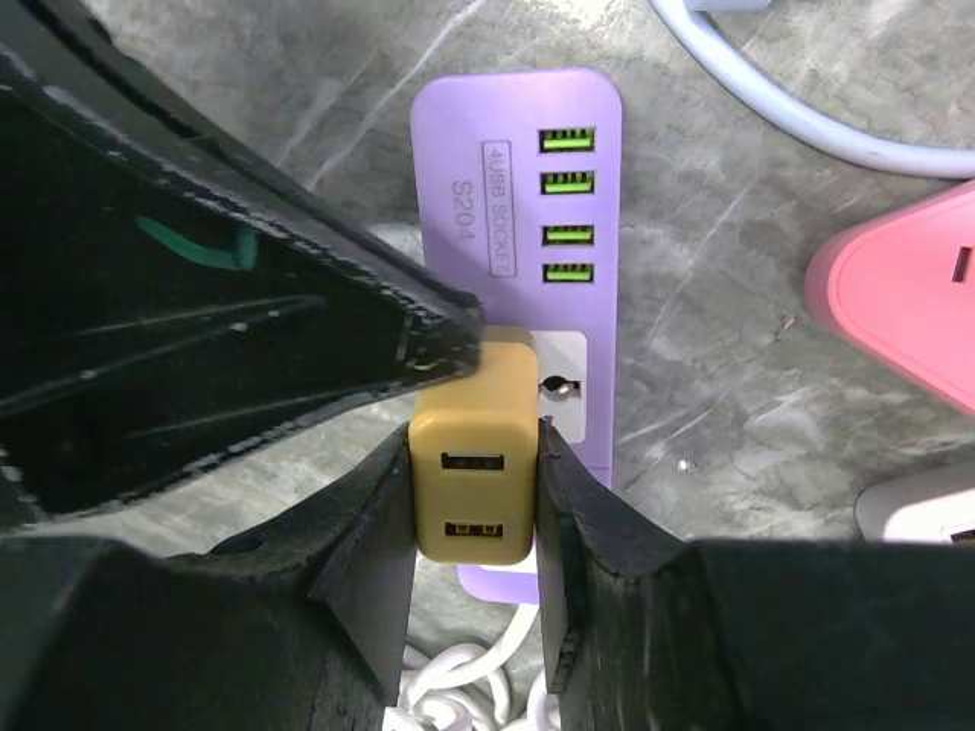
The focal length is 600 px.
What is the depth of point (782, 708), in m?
0.029
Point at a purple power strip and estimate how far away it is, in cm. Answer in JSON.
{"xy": [479, 125], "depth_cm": 13.7}
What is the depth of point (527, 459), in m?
0.120
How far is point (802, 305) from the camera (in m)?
0.172
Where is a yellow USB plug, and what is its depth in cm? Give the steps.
Position in the image: (476, 422)
Edge pixels: (410, 445), (537, 445)
Span in pixels = 537 - 410 = 127 px
Real span ≈ 2.6 cm
Depth = focal length · real span / span in pixels = 600 · 2.6 / 127 = 12.3 cm
